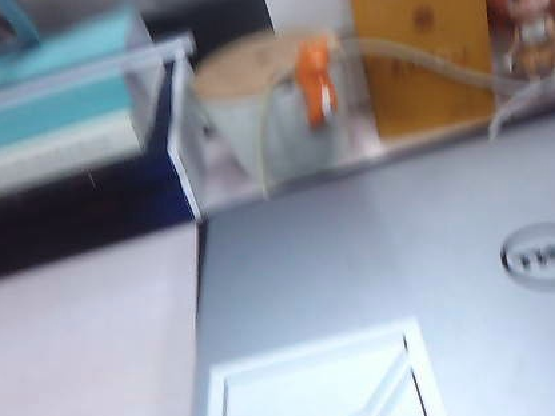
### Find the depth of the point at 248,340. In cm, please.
26.7 cm

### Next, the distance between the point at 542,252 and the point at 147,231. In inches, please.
10.1 in

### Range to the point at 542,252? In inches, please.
10.1 in

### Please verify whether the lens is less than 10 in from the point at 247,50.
nope

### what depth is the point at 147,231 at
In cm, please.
41.3 cm

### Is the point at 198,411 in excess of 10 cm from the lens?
yep

